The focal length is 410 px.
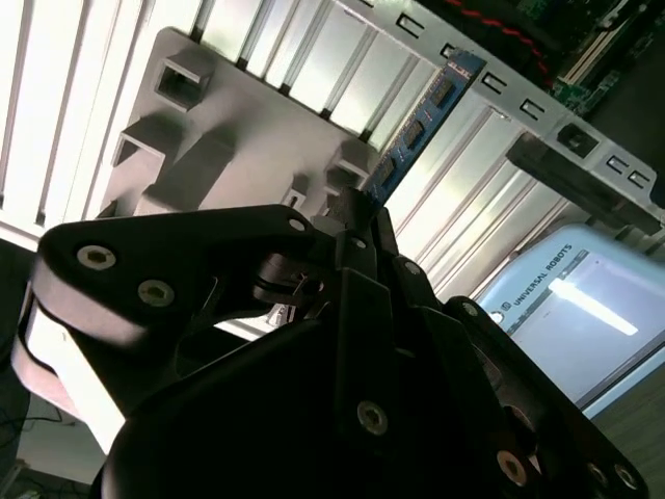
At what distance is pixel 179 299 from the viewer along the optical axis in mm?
75

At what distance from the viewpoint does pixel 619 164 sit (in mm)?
194

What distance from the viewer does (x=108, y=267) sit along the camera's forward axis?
7.4 centimetres

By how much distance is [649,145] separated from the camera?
28.4 centimetres

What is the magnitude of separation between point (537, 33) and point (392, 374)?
0.569 ft

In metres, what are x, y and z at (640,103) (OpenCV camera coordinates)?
(0.231, -0.106, 0.303)

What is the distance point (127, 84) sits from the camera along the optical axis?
1.125ft

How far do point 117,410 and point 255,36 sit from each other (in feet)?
1.056

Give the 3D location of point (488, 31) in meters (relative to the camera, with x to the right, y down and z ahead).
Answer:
(0.067, -0.091, 0.173)

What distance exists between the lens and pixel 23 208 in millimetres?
408

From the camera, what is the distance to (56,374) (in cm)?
8.4

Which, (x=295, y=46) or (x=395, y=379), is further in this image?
(x=295, y=46)

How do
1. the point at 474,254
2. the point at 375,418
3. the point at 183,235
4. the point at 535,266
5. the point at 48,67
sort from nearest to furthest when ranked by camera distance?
the point at 375,418
the point at 183,235
the point at 48,67
the point at 535,266
the point at 474,254

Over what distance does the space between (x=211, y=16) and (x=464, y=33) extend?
0.224 meters

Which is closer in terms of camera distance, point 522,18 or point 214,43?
point 522,18

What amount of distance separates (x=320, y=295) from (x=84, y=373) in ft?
0.176

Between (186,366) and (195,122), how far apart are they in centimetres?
31.3

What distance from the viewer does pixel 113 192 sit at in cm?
38.9

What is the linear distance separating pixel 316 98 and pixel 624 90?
0.242 metres

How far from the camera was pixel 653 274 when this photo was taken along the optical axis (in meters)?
0.402

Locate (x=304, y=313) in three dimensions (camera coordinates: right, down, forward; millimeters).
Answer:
(-7, 18, 111)

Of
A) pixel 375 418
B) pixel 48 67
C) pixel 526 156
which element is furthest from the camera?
pixel 48 67

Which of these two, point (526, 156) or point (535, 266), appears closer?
point (526, 156)
